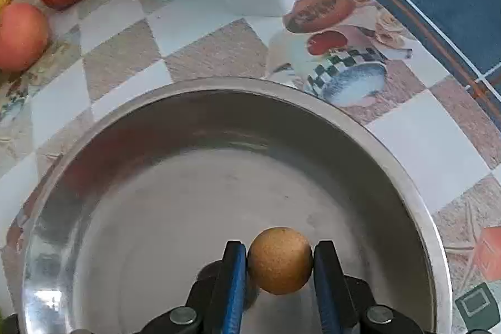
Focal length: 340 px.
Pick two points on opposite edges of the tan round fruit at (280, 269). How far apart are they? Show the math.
Real span ≈ 2.6 cm
Edges: (280, 227), (280, 295)
Span in pixels = 295 − 227 = 68 px
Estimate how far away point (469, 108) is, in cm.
17.5
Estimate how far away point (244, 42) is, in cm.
22.3
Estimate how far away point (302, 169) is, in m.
0.178
